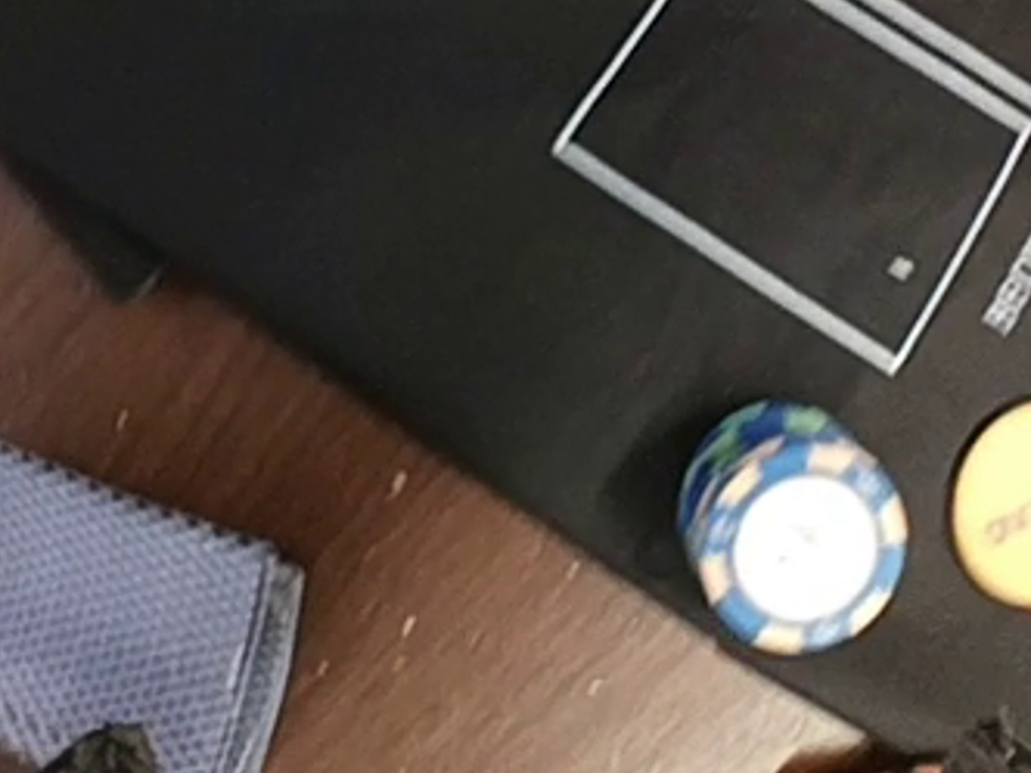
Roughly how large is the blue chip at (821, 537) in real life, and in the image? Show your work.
Actual span ≈ 4.2 cm
Endpoints: (706, 595), (898, 499)
Span in the image = √((898 − 706)² + (595 − 499)²) = 215 px
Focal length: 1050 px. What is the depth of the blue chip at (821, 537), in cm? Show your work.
Distance from the camera = focal length × actual span ÷ span in the image = 1050 × 4.2 ÷ 215 = 20.5 cm
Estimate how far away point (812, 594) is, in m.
0.190
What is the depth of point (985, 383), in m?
0.230
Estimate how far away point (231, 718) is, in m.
0.214
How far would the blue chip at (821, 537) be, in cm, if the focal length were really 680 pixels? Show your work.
Distance from the camera = focal length × actual span ÷ span in the image = 680 × 4.2 ÷ 215 = 13.3 cm
